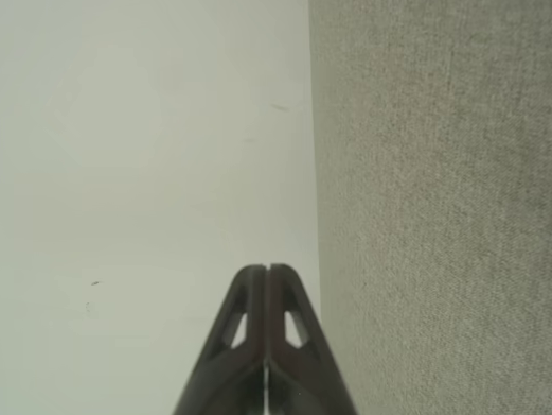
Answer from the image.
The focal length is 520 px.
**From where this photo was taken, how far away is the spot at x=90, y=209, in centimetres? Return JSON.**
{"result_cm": 55.3}

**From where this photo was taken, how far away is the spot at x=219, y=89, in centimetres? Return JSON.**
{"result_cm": 51.8}

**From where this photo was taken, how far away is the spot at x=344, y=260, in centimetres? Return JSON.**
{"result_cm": 34.0}

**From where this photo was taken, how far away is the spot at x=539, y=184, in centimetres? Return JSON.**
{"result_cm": 14.4}

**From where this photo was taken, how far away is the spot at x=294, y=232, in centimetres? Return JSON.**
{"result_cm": 60.3}

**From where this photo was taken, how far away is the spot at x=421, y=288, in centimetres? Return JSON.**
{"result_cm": 23.0}

